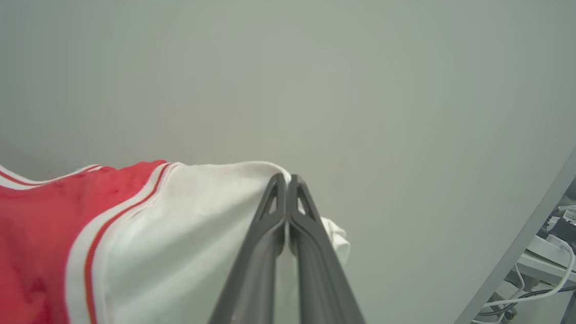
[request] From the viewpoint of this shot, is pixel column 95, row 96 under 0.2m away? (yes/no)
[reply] No.
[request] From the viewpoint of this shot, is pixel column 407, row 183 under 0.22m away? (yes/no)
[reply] No.
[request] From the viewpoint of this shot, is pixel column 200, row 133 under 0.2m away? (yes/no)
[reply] No.
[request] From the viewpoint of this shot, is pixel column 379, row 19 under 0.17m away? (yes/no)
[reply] No.
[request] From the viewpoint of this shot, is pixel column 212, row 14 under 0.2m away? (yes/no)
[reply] No.
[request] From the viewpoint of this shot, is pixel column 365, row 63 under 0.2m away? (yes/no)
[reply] No.
